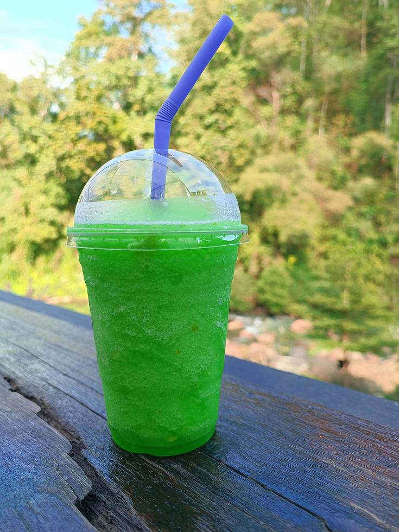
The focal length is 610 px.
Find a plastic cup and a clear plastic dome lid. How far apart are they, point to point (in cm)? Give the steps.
Plastic cup: pixel (158, 295), depth: about 33.2 cm
Clear plastic dome lid: pixel (156, 216), depth: about 33.2 cm
Offset across the image: about 4.3 cm
Depth offset = 33.2 - 33.2 = 0.0 cm
Total distance = sqrt(offset across the image^2 + depth offset^2) = sqrt(4.3^2 + 0.0^2) = 4.3 cm
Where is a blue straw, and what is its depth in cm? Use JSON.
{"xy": [178, 101], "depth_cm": 34.1}
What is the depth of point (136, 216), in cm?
33.3
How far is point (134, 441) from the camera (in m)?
0.34
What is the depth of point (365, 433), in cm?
34.9
